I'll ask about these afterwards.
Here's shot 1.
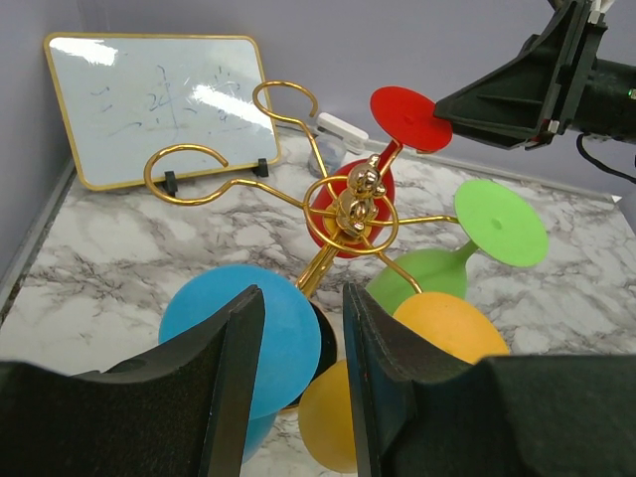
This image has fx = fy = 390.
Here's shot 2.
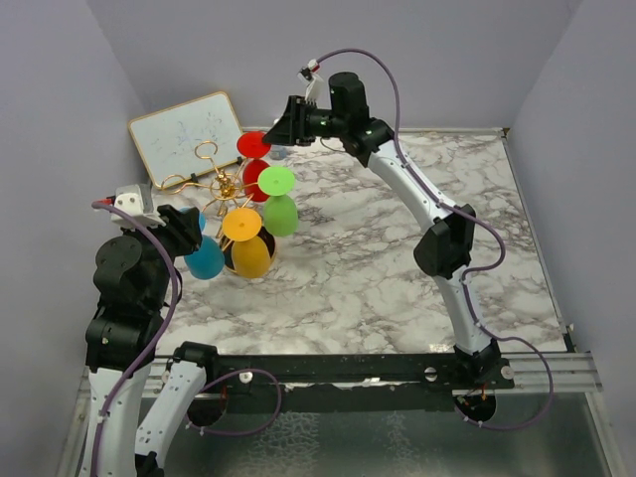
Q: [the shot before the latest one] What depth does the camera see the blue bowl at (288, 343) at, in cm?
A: 18.5 cm
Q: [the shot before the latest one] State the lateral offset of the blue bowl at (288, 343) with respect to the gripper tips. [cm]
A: left by 0.8 cm
